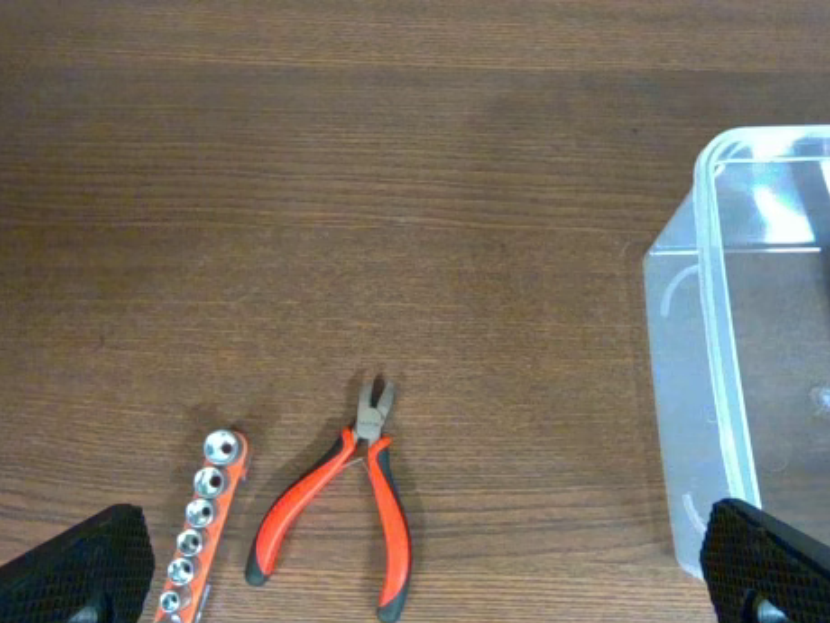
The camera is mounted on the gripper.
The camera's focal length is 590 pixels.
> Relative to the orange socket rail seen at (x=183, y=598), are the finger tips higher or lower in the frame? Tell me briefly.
In the frame, the finger tips appear higher than the orange socket rail seen at (x=183, y=598).
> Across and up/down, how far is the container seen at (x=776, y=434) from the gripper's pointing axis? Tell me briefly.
Shift 17.2 centimetres to the right and 10.3 centimetres down.
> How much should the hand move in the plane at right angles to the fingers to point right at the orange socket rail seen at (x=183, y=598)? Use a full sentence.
The in-plane displacement between the gripper axis and the orange socket rail seen at (x=183, y=598) amounts to 11.0 centimetres to the left and 15.0 centimetres down.
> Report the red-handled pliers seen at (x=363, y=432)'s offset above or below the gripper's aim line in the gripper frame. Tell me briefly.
It's 9.8 centimetres down in the gripper's frame.
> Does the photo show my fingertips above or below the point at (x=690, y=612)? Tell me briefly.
The fingertips appear above the point at (x=690, y=612) in the photo.
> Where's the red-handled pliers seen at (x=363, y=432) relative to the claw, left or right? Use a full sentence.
With respect to the fingers, the red-handled pliers seen at (x=363, y=432) are located on the left.
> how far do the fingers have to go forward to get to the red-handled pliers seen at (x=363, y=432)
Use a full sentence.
Ignoring sideways offset, the red-handled pliers seen at (x=363, y=432) are ahead of the fingertips along the approach axis by 16.1 centimetres.
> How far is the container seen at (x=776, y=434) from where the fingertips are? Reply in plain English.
Distance from the fingertips to the container seen at (x=776, y=434): 26.1 centimetres.
